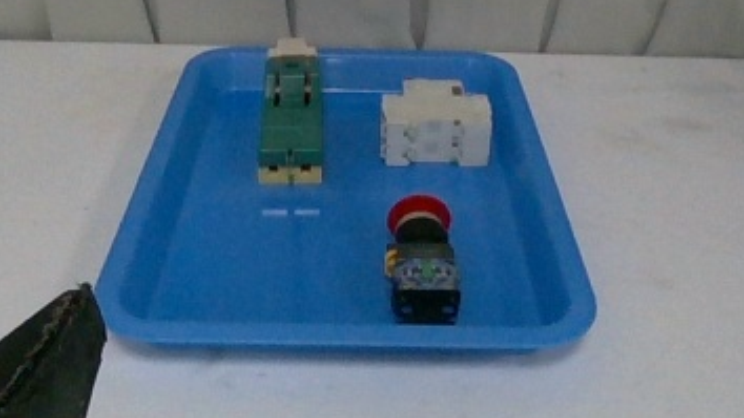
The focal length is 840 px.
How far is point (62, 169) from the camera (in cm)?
58.6
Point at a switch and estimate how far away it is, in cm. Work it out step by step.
Pixel: (293, 116)
Opposite edges: (261, 112), (322, 112)
Size in the image = 322 - 261 = 61 px
Actual size ~ 4.3 cm
Depth = focal length * actual size / size in the image = 840 * 4.3 / 61 = 59.2 cm
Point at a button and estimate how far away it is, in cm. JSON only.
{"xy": [421, 259], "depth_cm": 45.9}
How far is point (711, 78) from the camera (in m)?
0.720
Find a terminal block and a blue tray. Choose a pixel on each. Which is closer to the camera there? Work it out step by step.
Terminal block: pixel (436, 129), depth ~ 58.3 cm
Blue tray: pixel (251, 259), depth ~ 50.7 cm
Depths: 50.7 < 58.3
Answer: blue tray
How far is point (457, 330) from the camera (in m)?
0.416
